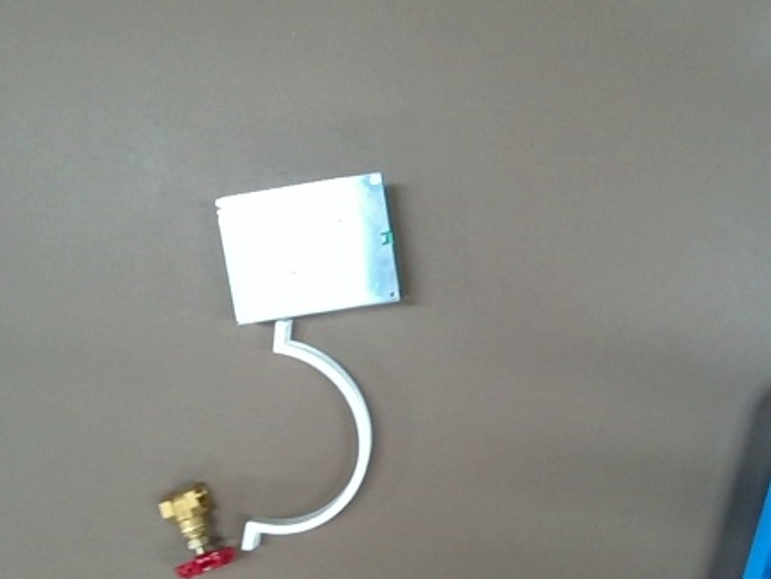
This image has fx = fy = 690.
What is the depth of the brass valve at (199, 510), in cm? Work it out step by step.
True size ≈ 3.5 cm
Edges: (179, 528), (211, 500)
Apparent size = √((211 − 179)² + (528 − 500)²) = 43 px
Depth = focal length × true size ÷ apparent size = 690 × 3.5 ÷ 43 = 56.2 cm
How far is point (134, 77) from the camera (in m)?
0.557
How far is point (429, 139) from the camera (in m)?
0.549
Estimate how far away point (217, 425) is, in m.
0.591
